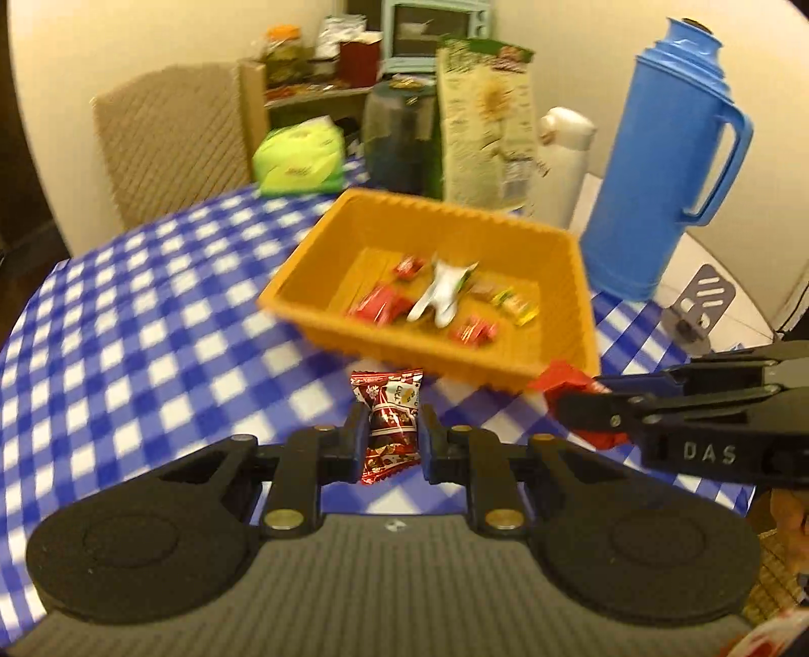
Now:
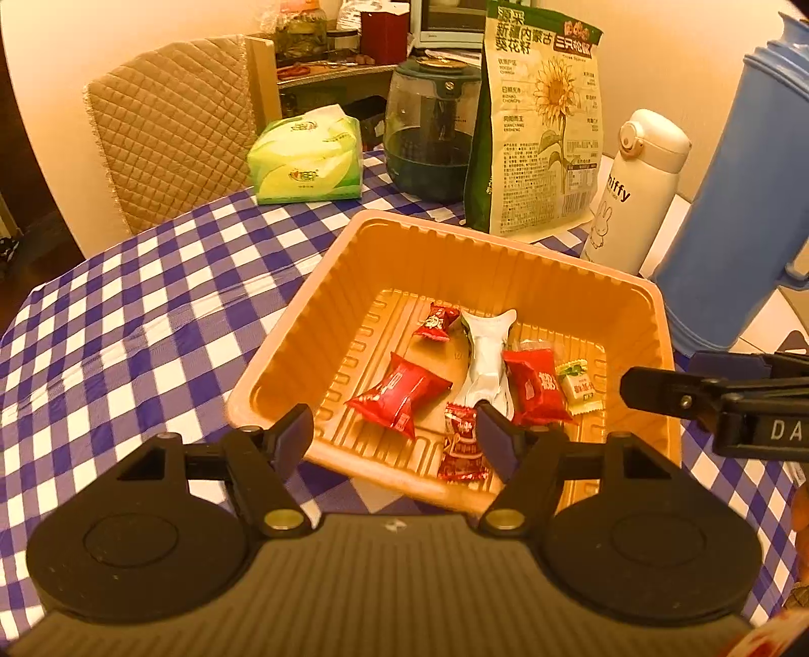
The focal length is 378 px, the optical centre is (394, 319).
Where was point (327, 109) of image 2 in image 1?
[317, 120]
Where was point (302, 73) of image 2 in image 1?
[286, 95]
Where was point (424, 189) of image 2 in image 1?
[393, 182]
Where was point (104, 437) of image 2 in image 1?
[137, 360]
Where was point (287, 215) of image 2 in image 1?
[284, 203]
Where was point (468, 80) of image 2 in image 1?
[426, 96]
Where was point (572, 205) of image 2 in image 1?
[512, 191]
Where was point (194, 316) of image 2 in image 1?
[215, 271]
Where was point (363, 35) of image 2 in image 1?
[339, 62]
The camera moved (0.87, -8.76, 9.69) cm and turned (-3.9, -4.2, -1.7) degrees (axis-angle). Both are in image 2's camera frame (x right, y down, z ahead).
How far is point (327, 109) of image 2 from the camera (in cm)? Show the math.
Same point in image 1: (317, 120)
Lens distortion: too large to triangulate
Depth by eye ≈ 39.8 cm
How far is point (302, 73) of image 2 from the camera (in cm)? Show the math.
Same point in image 1: (286, 95)
Lens distortion: too large to triangulate
Depth by eye ≈ 72.4 cm
